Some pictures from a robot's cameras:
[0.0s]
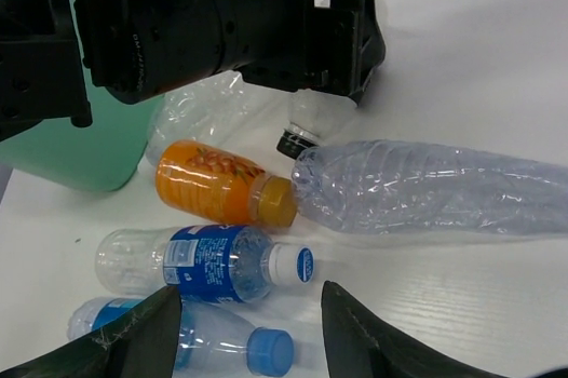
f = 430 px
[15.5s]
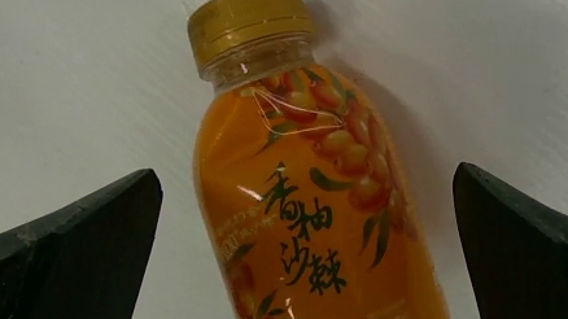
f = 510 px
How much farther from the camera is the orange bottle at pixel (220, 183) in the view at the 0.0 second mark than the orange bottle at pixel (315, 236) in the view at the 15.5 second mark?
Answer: 8.2 inches.
